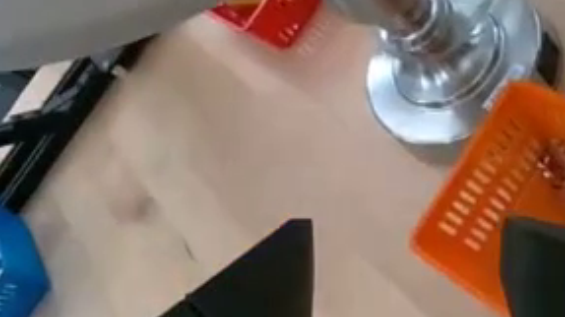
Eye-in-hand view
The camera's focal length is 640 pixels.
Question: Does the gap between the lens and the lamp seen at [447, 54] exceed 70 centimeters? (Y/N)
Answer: N

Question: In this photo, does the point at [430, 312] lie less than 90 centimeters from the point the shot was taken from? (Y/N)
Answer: Y

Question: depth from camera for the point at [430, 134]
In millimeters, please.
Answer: 401 millimeters

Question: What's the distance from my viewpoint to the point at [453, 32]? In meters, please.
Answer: 0.380 meters

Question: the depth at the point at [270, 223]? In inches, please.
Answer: 20.0 inches

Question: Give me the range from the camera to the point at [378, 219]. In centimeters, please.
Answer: 44.1 centimeters

